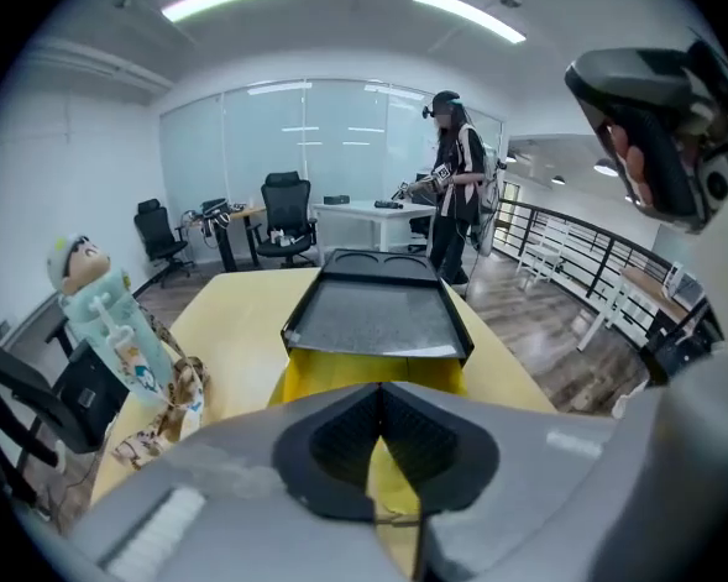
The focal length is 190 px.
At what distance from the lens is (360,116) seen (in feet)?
5.883

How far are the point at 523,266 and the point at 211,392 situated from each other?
3.436 metres

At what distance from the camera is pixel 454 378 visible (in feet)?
0.621

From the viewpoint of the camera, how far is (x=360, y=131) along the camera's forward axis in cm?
189.6

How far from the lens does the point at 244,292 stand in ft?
1.235

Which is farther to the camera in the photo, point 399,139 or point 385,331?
point 399,139

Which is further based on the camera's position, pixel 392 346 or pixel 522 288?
pixel 522 288

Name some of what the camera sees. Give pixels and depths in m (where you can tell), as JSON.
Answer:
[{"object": "box", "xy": [331, 381], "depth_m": 0.219}, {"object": "doll", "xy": [97, 320]}]

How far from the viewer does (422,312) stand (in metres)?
0.241

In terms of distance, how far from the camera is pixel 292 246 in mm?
1564

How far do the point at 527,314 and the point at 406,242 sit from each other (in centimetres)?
190.2

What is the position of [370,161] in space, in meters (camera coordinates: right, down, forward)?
(0.067, -1.684, 2.115)

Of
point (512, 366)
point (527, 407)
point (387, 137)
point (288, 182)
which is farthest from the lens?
point (387, 137)

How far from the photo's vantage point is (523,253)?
7.003 feet

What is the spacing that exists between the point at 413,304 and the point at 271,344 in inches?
8.66

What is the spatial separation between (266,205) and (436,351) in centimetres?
205.8

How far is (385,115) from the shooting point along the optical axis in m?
1.813

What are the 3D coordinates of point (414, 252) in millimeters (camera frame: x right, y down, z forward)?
(737, -560, 2616)
